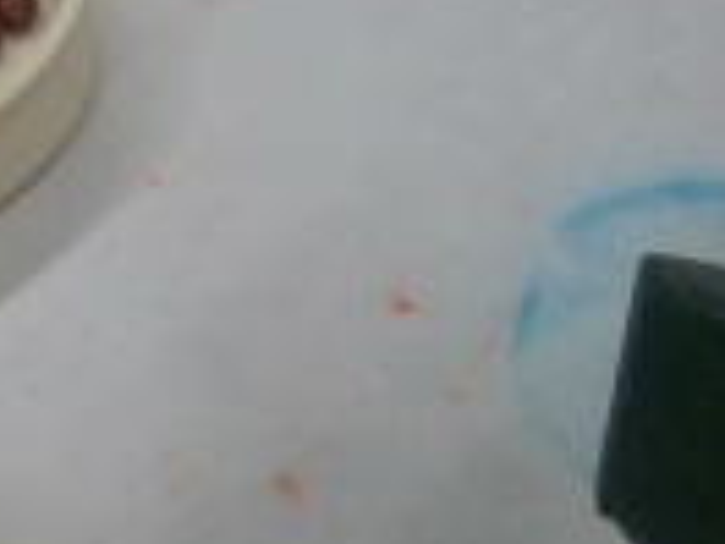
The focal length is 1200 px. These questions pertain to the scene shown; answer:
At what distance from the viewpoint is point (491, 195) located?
167 mm

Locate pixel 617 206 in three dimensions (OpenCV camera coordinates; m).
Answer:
(0.031, -0.008, 0.165)

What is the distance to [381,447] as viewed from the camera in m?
0.145

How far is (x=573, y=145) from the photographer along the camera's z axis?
0.172 m

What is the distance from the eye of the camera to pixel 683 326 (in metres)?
0.099

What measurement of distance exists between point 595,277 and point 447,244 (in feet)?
0.062

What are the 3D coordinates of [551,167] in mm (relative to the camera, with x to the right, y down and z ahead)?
(24, -13, 170)

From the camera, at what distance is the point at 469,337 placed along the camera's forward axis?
0.154m

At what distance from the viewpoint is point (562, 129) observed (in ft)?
0.569

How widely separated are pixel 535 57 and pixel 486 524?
0.073 meters

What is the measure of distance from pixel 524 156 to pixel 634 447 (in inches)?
2.88

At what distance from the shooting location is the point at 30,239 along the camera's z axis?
16.8cm

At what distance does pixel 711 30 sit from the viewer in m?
0.182

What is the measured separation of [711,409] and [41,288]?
97 mm

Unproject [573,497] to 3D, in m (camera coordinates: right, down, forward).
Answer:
(0.023, 0.026, 0.141)

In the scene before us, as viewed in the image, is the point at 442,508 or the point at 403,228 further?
the point at 403,228

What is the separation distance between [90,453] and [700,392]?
78 millimetres

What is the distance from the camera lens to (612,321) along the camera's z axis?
6.09 inches

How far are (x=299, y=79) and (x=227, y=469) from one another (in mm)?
65
